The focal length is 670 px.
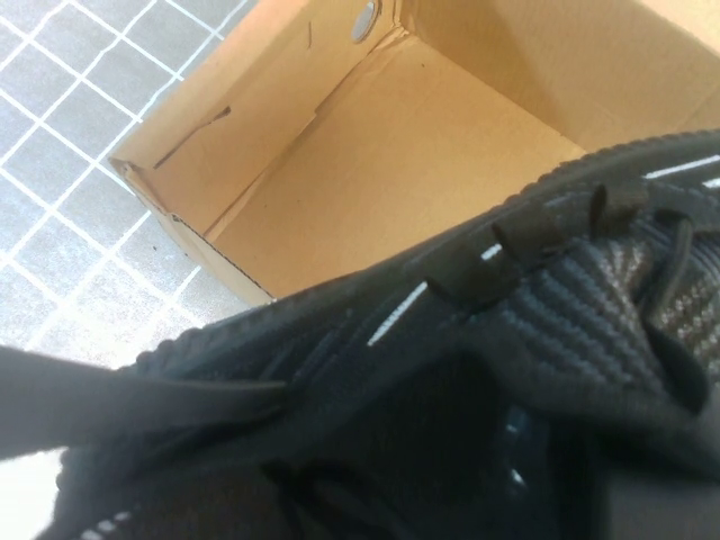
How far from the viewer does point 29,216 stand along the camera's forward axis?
16.62 inches

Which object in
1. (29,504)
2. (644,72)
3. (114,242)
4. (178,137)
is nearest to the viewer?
(178,137)

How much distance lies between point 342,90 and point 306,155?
0.158 feet

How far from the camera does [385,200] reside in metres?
0.410

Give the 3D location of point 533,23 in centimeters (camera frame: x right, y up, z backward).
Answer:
(9.6, 13.4, -35.7)

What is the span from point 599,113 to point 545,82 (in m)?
0.035

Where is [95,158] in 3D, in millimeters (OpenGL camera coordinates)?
(-162, 76, -432)

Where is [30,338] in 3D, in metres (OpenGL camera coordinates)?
(-0.188, -0.035, -0.401)

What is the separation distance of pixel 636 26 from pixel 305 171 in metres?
0.195

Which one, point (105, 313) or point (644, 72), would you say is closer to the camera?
point (644, 72)

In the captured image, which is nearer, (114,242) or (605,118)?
(605,118)

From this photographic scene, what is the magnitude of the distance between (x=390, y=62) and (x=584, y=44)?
0.129 meters

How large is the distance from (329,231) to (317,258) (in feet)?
0.059

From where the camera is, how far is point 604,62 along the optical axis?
345mm

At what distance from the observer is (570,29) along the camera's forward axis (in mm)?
343

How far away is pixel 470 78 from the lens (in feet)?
1.403

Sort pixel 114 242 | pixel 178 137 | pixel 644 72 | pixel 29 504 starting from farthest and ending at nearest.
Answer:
pixel 114 242, pixel 29 504, pixel 644 72, pixel 178 137

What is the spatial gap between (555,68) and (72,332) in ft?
1.029

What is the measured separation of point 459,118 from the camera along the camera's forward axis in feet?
1.384

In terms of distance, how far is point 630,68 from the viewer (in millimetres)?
337

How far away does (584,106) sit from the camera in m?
0.383

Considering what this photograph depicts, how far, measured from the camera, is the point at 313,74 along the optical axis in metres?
0.383
